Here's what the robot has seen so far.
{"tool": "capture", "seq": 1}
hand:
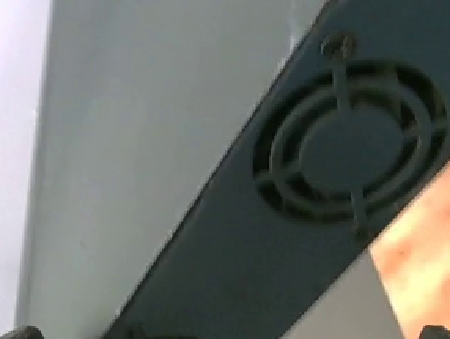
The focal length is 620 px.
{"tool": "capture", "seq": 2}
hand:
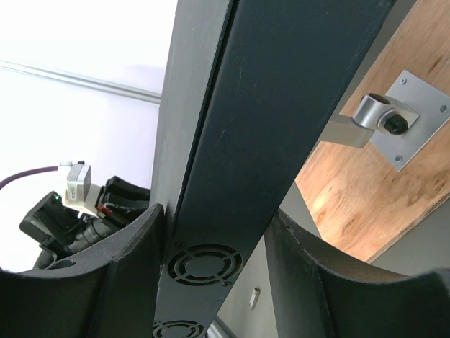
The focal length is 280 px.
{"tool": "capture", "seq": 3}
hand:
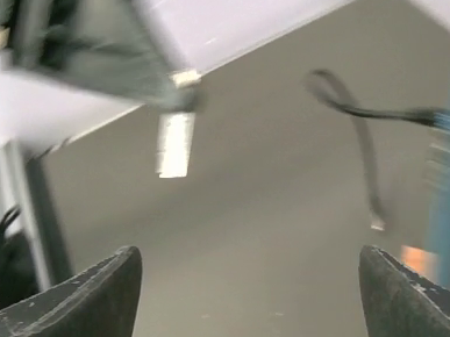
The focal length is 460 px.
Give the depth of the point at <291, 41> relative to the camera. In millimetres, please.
approximately 820 millimetres

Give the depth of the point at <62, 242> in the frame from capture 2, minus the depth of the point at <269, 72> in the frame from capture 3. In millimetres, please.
-347 millimetres

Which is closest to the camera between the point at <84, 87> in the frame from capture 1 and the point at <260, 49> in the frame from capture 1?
the point at <260, 49> in the frame from capture 1

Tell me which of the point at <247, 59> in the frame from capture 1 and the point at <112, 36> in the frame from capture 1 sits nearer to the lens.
the point at <247, 59> in the frame from capture 1

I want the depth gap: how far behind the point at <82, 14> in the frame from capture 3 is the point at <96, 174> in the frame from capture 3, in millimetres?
approximately 507 millimetres

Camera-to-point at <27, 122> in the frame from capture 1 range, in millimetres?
approximately 963 millimetres

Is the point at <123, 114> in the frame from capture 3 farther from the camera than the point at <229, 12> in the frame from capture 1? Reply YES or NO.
YES

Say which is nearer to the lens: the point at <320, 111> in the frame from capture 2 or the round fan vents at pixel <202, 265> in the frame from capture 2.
the point at <320, 111> in the frame from capture 2

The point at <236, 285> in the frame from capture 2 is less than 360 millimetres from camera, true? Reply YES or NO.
NO

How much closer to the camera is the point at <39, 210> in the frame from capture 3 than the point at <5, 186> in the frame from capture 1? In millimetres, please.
201 millimetres

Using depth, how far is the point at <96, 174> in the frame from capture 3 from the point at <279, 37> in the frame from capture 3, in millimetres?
approximately 399 millimetres

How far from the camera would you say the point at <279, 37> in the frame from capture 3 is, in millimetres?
approximately 832 millimetres

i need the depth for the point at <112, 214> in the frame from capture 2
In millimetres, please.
approximately 414 millimetres

